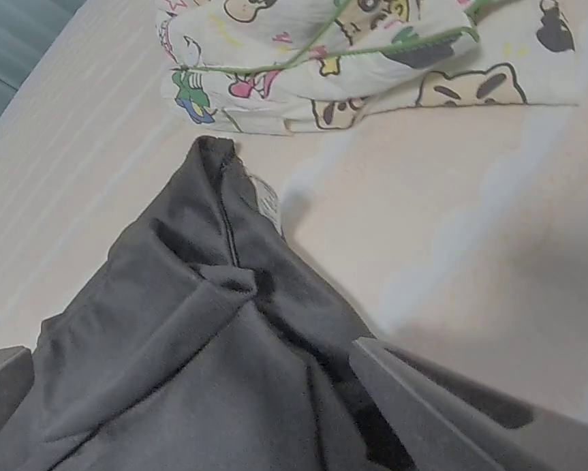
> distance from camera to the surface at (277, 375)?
14 cm
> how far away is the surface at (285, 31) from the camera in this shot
17 cm
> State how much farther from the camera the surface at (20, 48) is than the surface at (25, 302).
73 cm
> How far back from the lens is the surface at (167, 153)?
26 cm
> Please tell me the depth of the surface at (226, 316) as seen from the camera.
16 cm
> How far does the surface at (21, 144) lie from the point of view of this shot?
55 cm
